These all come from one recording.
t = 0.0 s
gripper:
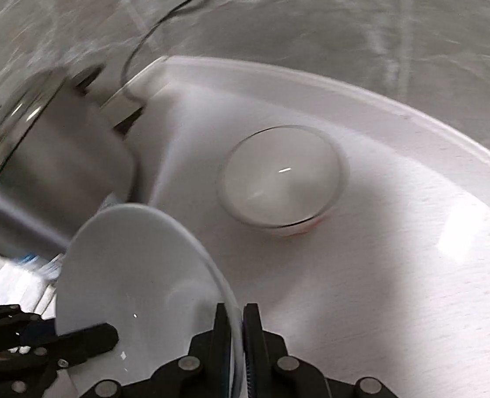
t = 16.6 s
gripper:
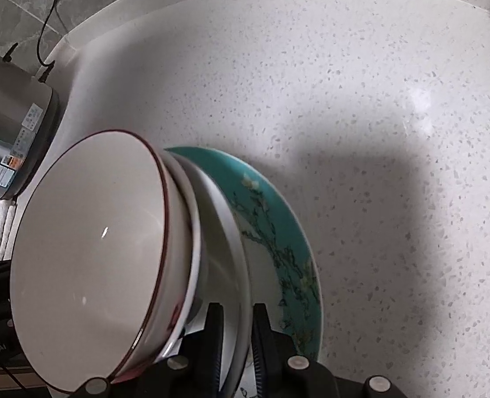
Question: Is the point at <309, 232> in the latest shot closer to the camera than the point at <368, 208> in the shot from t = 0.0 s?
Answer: Yes.

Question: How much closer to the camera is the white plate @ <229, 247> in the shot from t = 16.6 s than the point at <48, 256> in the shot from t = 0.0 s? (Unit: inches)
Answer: 5.4 inches.

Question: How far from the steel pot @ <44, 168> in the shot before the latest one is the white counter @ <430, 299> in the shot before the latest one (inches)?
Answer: 15.4 inches.

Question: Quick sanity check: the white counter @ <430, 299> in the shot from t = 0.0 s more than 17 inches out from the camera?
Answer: No.

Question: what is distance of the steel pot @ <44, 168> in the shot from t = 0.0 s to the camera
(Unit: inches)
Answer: 8.4 inches.

